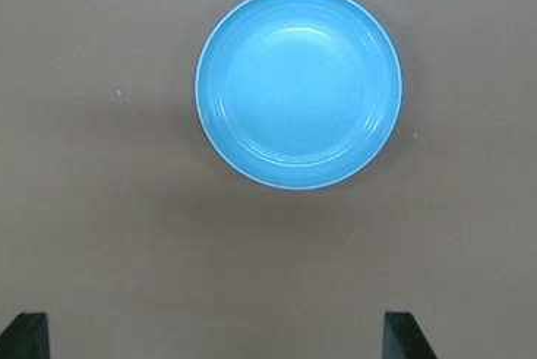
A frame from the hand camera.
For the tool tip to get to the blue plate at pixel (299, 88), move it 55 millimeters right, 49 millimeters up and 402 millimeters forward.
